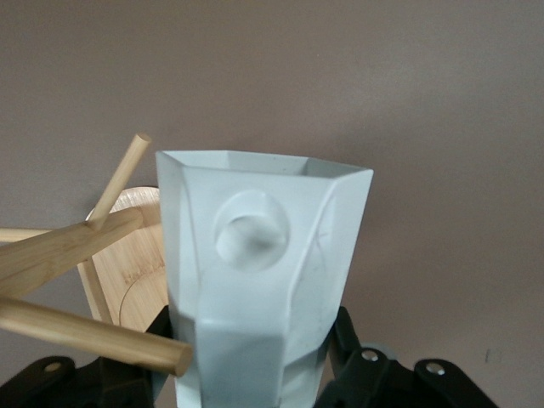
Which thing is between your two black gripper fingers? The white cup
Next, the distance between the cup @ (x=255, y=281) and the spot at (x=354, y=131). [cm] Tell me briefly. About 31.9 cm, straight-line.
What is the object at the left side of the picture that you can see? A wooden rack with pegs
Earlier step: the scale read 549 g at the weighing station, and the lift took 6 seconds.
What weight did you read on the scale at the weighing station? 549 g
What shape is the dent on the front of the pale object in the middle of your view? The dent is round.
